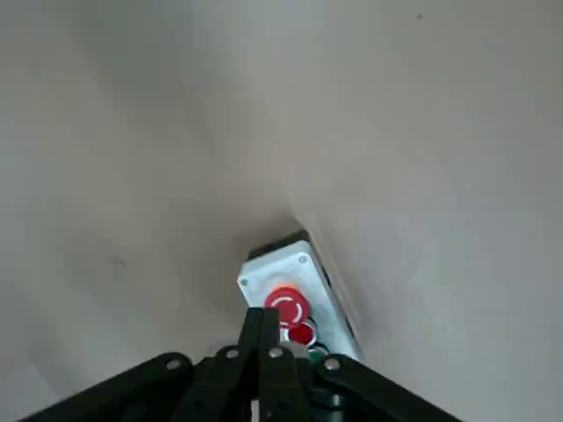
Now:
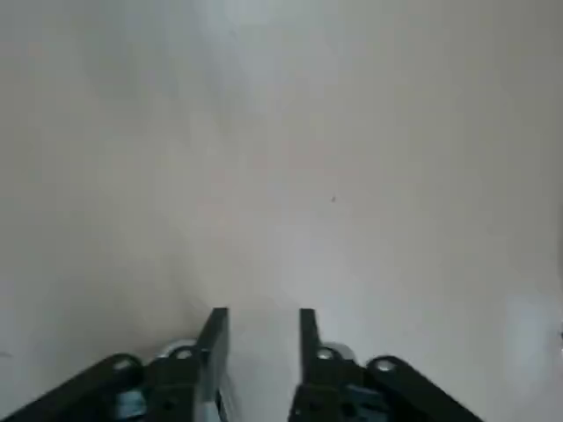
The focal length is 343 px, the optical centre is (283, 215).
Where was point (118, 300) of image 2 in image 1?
[198, 179]
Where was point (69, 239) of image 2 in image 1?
[139, 120]
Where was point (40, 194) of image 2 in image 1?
[104, 75]
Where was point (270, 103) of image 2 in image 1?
out of view
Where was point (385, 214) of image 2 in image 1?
[492, 18]
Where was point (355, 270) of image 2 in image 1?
[460, 100]
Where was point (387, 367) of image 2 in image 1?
on the gripper
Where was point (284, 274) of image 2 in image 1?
[373, 120]
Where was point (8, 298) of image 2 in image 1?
[97, 193]
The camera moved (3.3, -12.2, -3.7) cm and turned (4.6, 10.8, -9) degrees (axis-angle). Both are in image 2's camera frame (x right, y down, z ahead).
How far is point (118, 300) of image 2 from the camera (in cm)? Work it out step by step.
Match in image 1: (198, 179)
Lens distortion: small
With the camera's turn undone = (198, 179) rotated by (-4.6, -10.8, 9) degrees = (131, 186)
Parallax in y = 186 - 300 = -114 px
Pixels from centre = 186 - 215 = -29 px
Depth = (focal length * move down - pixels from centre * move ahead) / parallax = (343 * (-12.2) - (-29) * (-3.7)) / (-114) = (-4184.6 - 107.3) / (-114) = -4291.9 / (-114) = 37.6 cm
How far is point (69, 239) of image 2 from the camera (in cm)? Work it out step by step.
Match in image 1: (139, 120)
Lens distortion: small
With the camera's turn undone = (139, 120) rotated by (-4.6, -10.8, 9) degrees = (77, 113)
Parallax in y = 113 - 239 = -126 px
Pixels from centre = 113 - 215 = -102 px
Depth = (focal length * move down - pixels from centre * move ahead) / parallax = (343 * (-12.2) - (-102) * (-3.7)) / (-126) = (-4184.6 - 377.4) / (-126) = -4562 / (-126) = 36.2 cm
